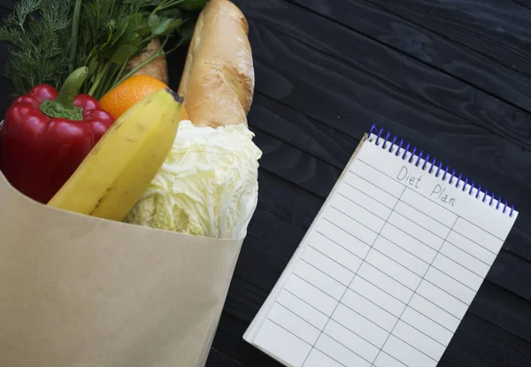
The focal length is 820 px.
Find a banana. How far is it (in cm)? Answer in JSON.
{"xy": [124, 159], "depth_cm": 60.4}
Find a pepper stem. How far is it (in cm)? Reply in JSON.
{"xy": [66, 97], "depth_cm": 66.2}
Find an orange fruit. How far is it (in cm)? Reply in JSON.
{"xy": [129, 94], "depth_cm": 72.3}
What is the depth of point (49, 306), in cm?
58.4
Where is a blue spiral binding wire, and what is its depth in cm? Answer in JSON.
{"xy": [438, 168], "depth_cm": 79.9}
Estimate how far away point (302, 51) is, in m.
0.82
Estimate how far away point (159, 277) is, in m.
0.60
